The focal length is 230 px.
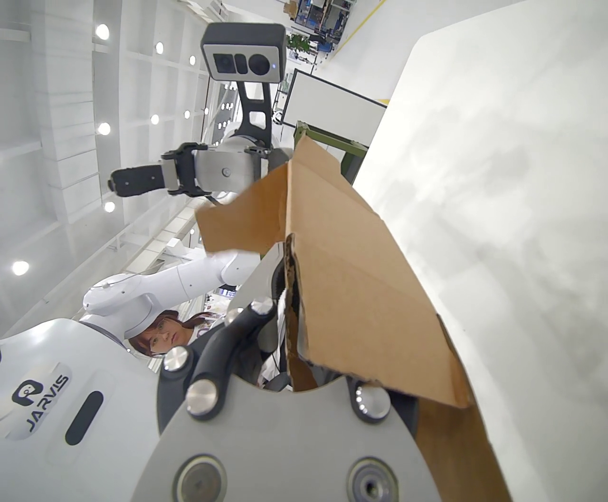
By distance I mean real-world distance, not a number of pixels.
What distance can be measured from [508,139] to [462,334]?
0.209m

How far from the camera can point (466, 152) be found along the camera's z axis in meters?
0.269

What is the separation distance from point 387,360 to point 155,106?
21.025 feet

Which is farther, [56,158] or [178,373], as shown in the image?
[56,158]

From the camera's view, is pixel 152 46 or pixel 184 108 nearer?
pixel 152 46

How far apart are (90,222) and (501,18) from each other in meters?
5.835

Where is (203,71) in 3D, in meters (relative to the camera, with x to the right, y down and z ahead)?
(-2.611, -4.487, 5.837)

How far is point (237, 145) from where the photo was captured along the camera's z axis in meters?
0.224

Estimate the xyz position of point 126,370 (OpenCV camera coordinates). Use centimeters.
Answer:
(-28.5, 21.9, 34.7)

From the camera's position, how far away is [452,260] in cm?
25.7

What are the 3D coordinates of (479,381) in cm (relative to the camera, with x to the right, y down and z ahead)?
(16.7, 13.3, 19.1)

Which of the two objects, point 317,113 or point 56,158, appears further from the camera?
point 56,158

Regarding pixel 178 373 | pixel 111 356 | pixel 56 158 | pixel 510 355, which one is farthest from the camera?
pixel 56 158

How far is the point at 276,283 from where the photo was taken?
98 millimetres

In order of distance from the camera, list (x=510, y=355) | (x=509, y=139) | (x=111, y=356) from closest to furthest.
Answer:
1. (x=510, y=355)
2. (x=509, y=139)
3. (x=111, y=356)

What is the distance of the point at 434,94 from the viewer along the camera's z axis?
346 millimetres

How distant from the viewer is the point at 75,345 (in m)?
0.319

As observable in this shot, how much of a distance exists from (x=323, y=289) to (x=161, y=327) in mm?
1056

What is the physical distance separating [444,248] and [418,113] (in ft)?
0.832

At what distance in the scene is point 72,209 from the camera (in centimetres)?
383.8

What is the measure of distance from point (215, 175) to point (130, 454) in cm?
40.8

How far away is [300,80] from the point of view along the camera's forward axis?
55.22 inches

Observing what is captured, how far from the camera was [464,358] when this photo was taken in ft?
0.696
